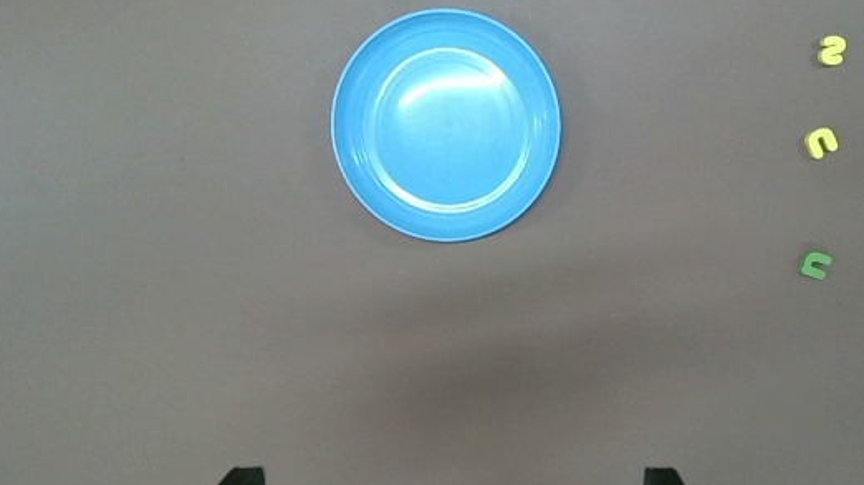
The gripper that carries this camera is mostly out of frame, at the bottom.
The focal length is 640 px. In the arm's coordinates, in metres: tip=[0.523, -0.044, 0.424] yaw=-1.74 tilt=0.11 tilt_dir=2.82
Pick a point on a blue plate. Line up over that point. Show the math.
Blue plate: pixel (447, 126)
Spot straight below the gripper: (492, 219)
Gap right in the picture ≈ -0.038 m
Gap up in the picture ≈ 0.081 m
Picture right, in the arm's axes = (cos(yaw), sin(yaw)) = (cos(-1.74), sin(-1.74)) = (-0.168, -0.986)
Picture up, in the arm's axes = (-sin(yaw), cos(yaw)) = (0.986, -0.168)
Move = gap right × picture right + gap up × picture up = -0.038 × (-0.168, -0.986) + 0.081 × (0.986, -0.168) = (0.086, 0.024) m
New position = tip + move = (0.523, -0.044) + (0.086, 0.024) = (0.609, -0.020) m
Distance to move = √(0.086² + 0.024²) = 0.089 m
Lined up before the move (within 0.02 m)? 0.089 ≥ 0.02, so no
